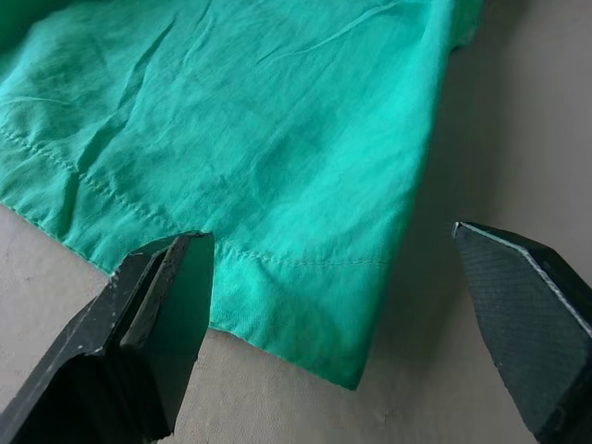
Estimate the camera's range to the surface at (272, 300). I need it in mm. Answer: From the viewpoint of this photo, the surface at (272, 300) is 109 millimeters away.
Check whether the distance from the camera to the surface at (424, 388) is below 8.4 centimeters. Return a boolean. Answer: False
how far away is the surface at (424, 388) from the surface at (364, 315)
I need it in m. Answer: The actual distance between the surface at (364, 315) and the surface at (424, 388) is close to 0.028 meters.
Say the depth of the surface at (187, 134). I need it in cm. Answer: The range from the camera to the surface at (187, 134) is 14.7 centimeters.
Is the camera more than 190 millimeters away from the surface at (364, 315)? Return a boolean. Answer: False
